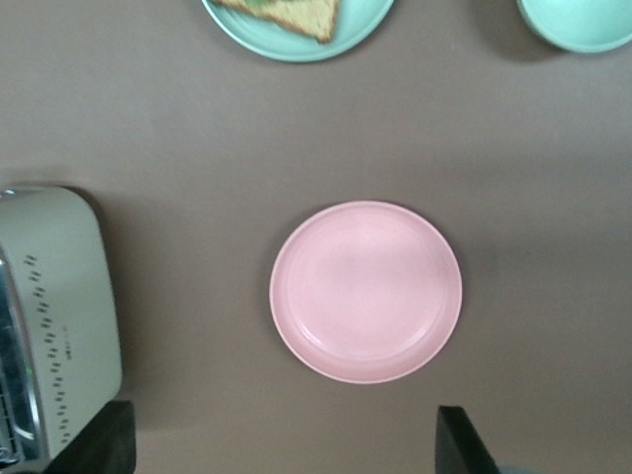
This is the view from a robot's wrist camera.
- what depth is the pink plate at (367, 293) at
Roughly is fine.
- 554 millimetres.
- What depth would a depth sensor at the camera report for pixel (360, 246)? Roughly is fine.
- 544 millimetres.
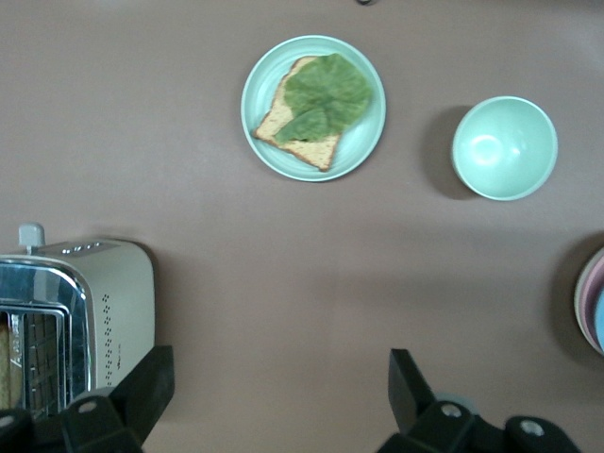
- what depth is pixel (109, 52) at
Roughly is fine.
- 535 millimetres.
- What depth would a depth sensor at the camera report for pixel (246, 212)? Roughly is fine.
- 552 millimetres.
